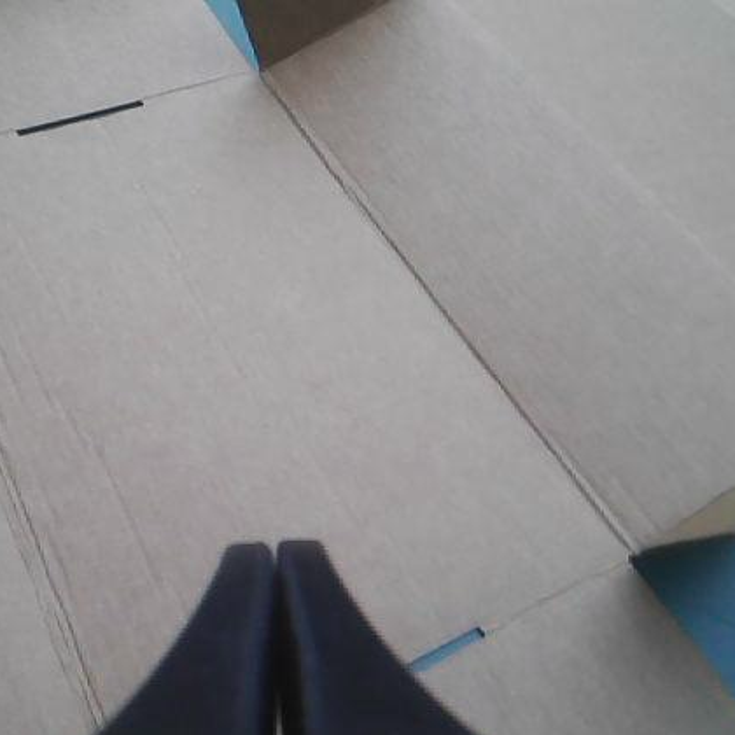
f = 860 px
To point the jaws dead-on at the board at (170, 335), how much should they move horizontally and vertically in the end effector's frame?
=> 3.5 centimeters to the left / 2.8 centimeters down.
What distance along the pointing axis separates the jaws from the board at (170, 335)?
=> 20.6 centimeters.
